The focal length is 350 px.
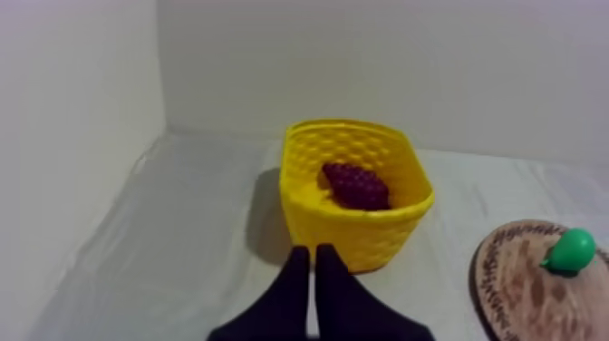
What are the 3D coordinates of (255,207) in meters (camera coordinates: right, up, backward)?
(-0.076, -0.052, -0.537)

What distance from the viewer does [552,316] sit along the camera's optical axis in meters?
0.331

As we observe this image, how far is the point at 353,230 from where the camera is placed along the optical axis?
36.6 cm

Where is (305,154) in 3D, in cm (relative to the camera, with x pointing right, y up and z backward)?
(0.3, 3.0, -55.9)

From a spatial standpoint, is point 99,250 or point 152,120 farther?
point 152,120

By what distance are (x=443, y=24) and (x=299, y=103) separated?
321mm

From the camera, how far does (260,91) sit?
26.66 inches

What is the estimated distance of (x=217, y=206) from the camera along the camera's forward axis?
538 mm

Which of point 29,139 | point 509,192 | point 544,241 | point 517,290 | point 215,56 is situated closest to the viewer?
point 29,139

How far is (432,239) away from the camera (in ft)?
1.540

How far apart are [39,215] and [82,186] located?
0.344 feet

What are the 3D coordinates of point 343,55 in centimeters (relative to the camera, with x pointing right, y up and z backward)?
(7.2, 21.8, -62.3)

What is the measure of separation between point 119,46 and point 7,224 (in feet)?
1.123

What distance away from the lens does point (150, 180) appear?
23.48 inches

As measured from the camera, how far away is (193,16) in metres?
0.603

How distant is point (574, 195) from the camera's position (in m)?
0.536

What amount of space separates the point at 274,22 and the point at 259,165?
0.875 ft

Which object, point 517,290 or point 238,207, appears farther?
point 238,207

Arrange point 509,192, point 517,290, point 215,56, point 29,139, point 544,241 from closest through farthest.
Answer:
1. point 29,139
2. point 517,290
3. point 544,241
4. point 509,192
5. point 215,56

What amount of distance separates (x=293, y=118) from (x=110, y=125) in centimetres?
35.5

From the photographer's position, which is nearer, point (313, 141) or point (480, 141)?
point (313, 141)

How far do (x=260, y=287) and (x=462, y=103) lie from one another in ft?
1.700

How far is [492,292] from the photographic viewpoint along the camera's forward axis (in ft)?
1.217
